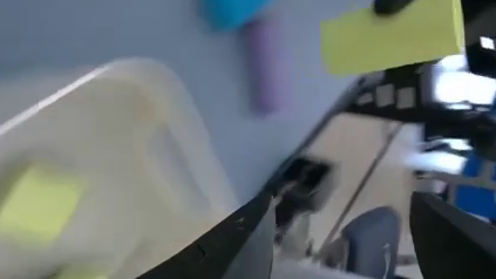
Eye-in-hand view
[request] If the gripper and the yellow-green block at (36, 206) were listed in the camera's left-to-right order, would the yellow-green block at (36, 206) come last?
[reply] No
[request] If the robot's leftward approach in the camera view was meant to end in line with the yellow-green block at (36, 206), which error did it make, overshot or stopped short?
[reply] Stopped short
